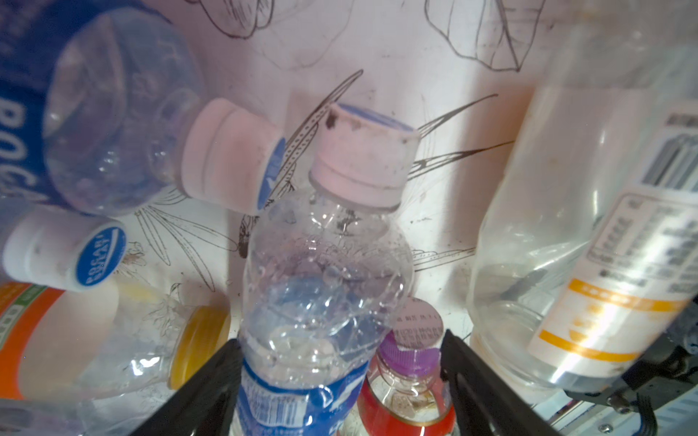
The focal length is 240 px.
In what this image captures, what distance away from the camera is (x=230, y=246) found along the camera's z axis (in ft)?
0.461

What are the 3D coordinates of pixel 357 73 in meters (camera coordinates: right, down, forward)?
(0.006, -0.053, 0.100)

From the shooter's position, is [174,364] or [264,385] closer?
[264,385]

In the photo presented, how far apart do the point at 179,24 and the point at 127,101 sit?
0.051 meters

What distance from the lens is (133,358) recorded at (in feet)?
0.421

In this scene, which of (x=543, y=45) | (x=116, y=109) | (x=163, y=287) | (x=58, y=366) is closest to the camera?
(x=116, y=109)

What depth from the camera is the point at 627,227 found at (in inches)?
2.68

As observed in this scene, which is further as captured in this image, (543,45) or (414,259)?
(414,259)

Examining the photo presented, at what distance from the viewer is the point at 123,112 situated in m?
0.064

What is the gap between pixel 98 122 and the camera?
0.198 feet

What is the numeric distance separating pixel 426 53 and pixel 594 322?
0.105m

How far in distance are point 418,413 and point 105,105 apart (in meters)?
0.165

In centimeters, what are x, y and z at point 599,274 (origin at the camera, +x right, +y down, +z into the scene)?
(8.0, 1.8, 7.6)

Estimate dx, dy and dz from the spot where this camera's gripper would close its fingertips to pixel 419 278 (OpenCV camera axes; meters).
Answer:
(0.045, -0.015, 0.050)

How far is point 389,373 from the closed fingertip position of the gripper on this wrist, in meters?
0.045

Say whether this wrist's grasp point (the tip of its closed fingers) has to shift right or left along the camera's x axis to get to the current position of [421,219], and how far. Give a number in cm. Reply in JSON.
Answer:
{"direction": "right", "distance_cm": 4.0}

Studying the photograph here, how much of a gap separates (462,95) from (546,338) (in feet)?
0.311

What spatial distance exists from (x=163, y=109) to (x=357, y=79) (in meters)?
0.069

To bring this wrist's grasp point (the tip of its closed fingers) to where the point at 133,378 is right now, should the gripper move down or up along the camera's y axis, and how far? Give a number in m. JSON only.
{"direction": "down", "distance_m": 0.032}

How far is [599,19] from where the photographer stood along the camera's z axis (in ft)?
0.291

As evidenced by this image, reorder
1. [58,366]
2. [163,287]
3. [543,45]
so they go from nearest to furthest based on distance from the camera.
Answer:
1. [543,45]
2. [58,366]
3. [163,287]

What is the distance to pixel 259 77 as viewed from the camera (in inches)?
3.99

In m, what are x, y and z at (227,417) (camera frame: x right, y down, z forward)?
(-0.039, 0.065, 0.084)

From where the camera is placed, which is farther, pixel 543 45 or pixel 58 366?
pixel 58 366

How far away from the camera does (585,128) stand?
0.344 feet

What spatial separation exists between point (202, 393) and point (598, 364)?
0.131 metres

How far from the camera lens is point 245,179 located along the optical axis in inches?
2.92
